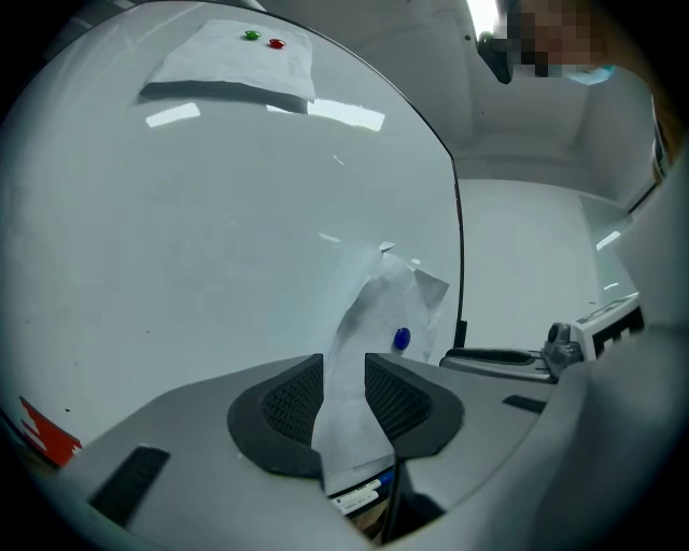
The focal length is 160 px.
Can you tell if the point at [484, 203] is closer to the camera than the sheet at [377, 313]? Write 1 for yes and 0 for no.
0
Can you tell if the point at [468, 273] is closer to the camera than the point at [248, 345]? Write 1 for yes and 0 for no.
0
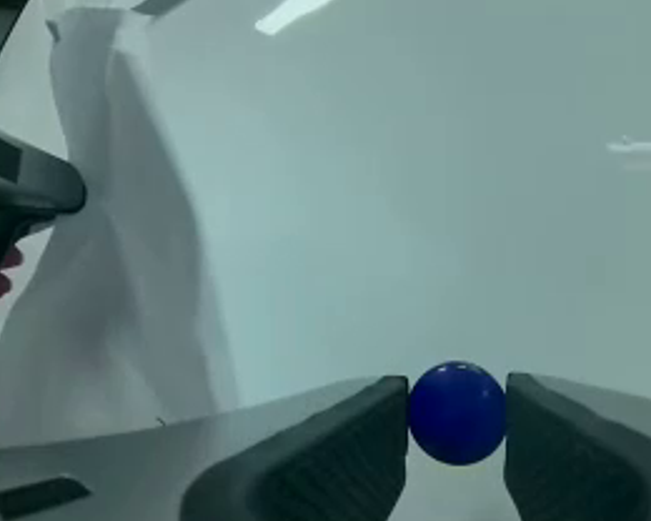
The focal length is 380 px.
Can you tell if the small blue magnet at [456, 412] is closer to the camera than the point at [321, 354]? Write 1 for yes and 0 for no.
1
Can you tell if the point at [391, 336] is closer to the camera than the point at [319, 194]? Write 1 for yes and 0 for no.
1
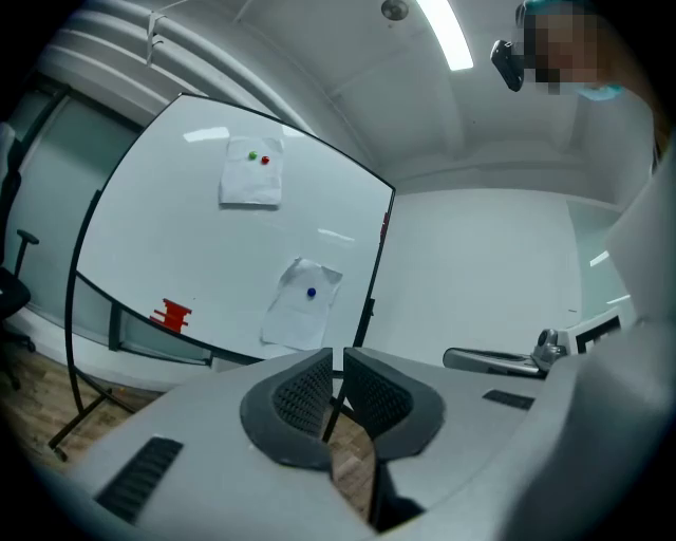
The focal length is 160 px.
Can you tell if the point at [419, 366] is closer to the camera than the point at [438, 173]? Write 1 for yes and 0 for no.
1
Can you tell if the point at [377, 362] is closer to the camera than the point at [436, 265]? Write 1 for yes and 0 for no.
1
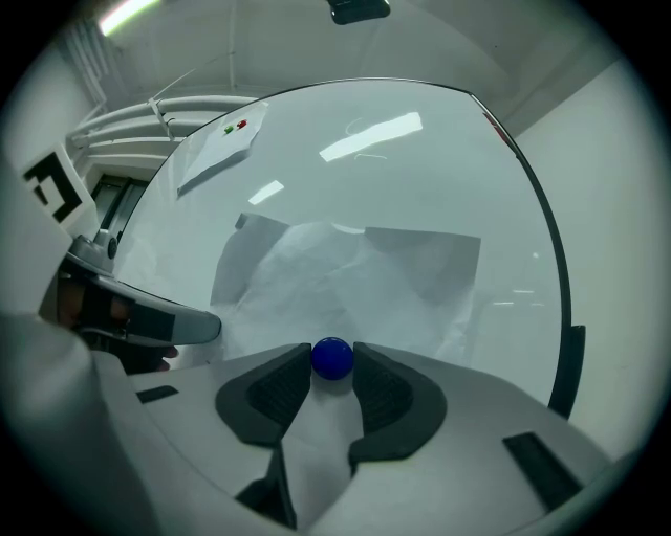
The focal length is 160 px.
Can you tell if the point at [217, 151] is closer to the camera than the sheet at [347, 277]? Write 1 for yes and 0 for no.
0
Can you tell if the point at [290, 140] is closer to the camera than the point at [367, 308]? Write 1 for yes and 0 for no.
0
